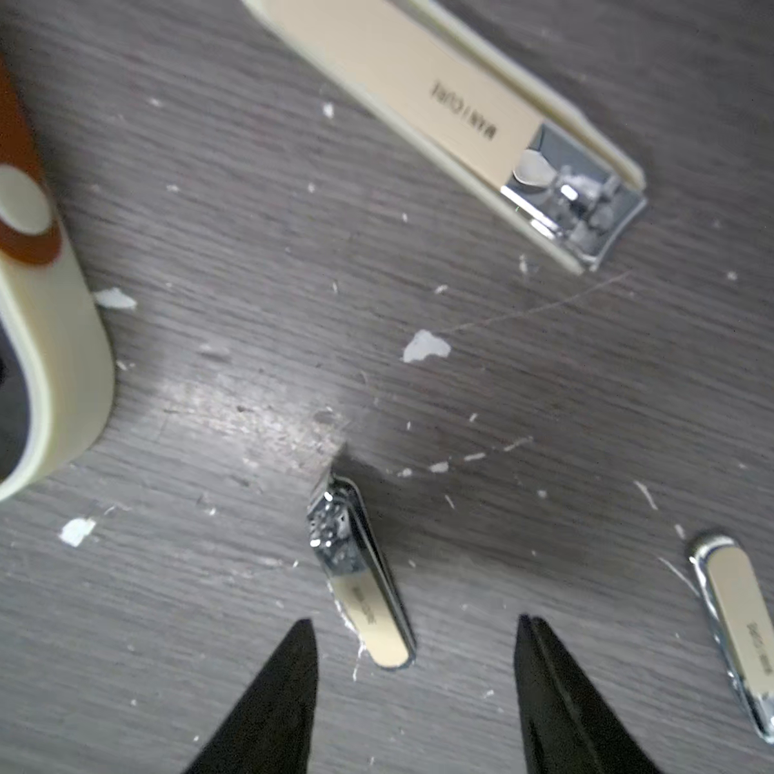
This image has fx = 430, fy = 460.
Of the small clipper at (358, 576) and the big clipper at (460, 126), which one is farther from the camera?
small clipper
